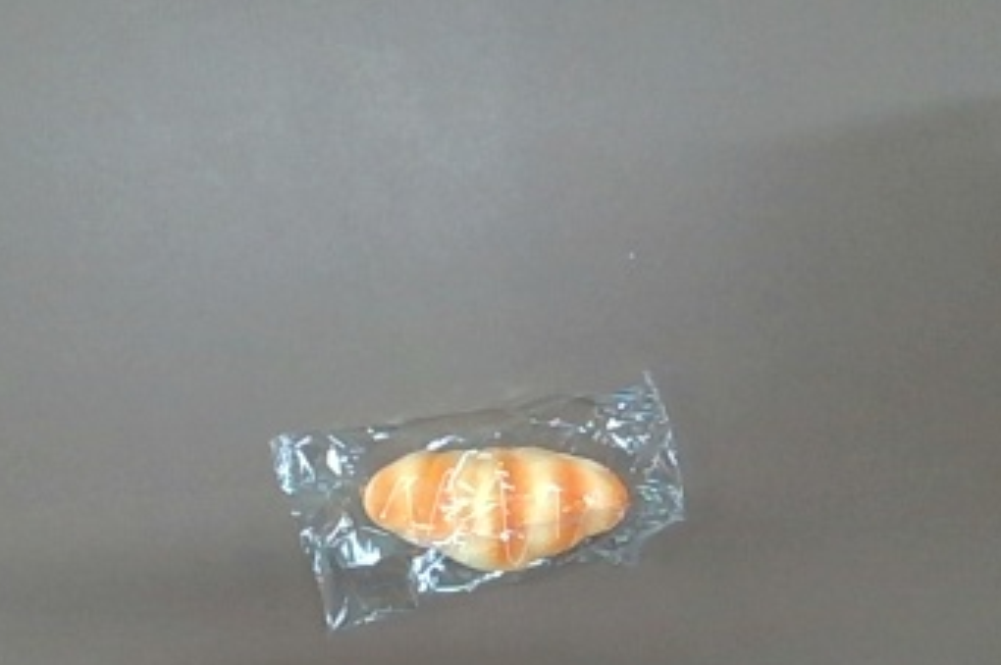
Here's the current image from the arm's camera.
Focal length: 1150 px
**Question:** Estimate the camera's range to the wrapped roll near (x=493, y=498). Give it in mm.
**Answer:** 558 mm.

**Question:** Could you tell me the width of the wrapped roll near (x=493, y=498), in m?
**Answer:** 0.062 m.

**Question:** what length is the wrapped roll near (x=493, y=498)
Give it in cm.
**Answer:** 13.1 cm.

